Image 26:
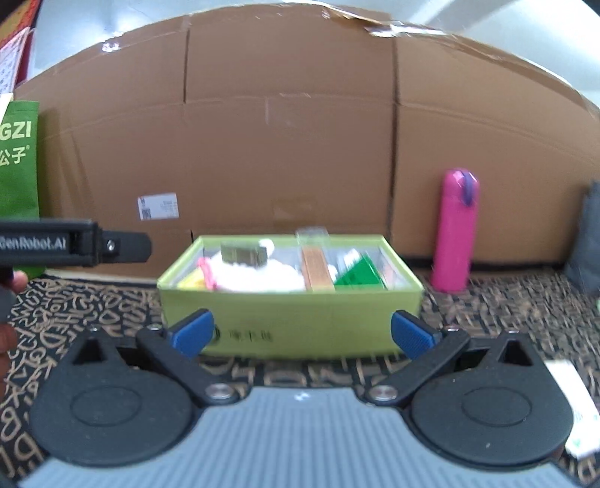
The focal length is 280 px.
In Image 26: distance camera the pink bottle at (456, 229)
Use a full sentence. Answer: The distance between the lens and the pink bottle at (456, 229) is 39.2 cm.
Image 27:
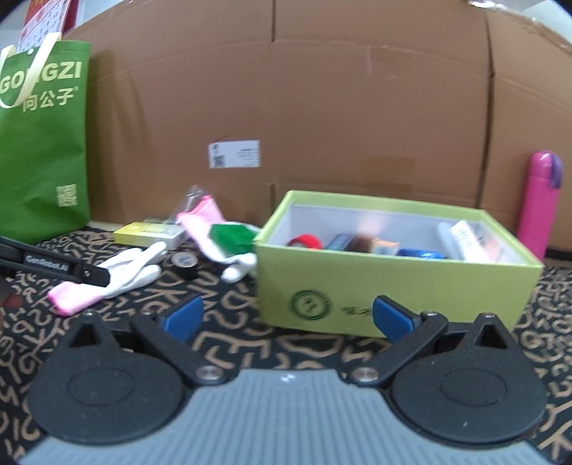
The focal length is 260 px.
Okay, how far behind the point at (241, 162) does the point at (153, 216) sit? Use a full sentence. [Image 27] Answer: Subtracting the depth of the point at (241, 162) from that of the point at (153, 216) gives 6.5 cm.
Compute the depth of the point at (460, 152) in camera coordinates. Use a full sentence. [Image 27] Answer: The z-distance from the camera to the point at (460, 152) is 32.3 cm.
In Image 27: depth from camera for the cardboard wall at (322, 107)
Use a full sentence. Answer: Along the camera's viewing axis, the cardboard wall at (322, 107) is 33.4 cm out.
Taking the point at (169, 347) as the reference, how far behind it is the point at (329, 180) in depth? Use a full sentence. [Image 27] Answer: The offset in depth of the point at (329, 180) relative to the point at (169, 347) is 31.0 cm.
